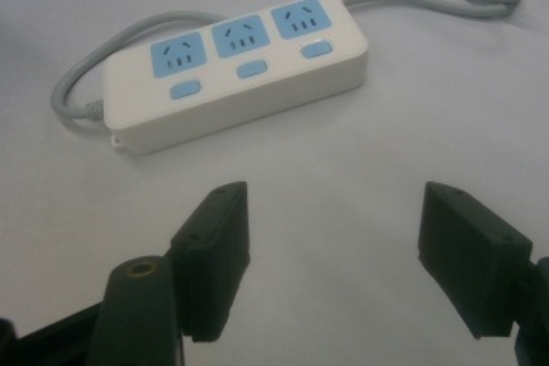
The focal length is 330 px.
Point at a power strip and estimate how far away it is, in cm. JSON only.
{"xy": [253, 64], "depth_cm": 20.1}
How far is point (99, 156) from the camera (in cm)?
21.6
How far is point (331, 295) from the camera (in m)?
0.164
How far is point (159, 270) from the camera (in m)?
0.067
